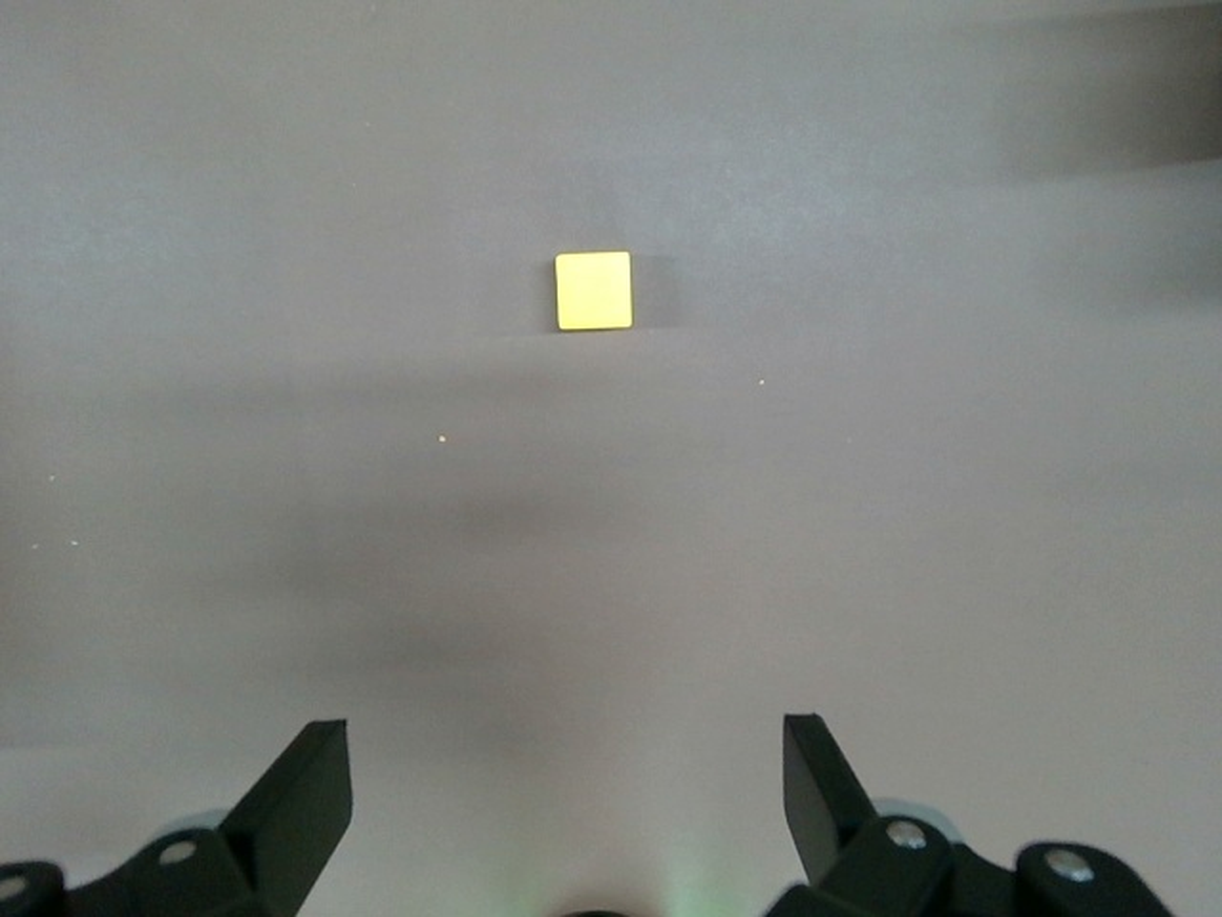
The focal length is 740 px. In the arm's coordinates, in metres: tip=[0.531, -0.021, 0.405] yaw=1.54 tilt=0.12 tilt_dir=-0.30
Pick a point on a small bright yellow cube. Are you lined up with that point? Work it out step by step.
Small bright yellow cube: pixel (592, 277)
Spot straight below the gripper: (612, 418)
Gap right in the image: about -0.011 m
Gap up in the image: about 0.103 m
Image right, in the arm's axes = (cos(yaw), sin(yaw)) = (cos(1.54), sin(1.54)) = (0.031, 1.000)
Image up, in the arm's axes = (-sin(yaw), cos(yaw)) = (-1.000, 0.031)
Move = gap right * image right + gap up * image up = -0.011 * (0.031, 1.000) + 0.103 * (-1.000, 0.031) = (-0.103, -0.008) m
Target = tip + move = (0.531, -0.021) + (-0.103, -0.008) = (0.428, -0.029) m
Length of the move = sqrt((-0.103)^2 + (-0.008)^2) = 0.103 m
Lined up (within 0.02 m)? 0.103 >= 0.02, so no
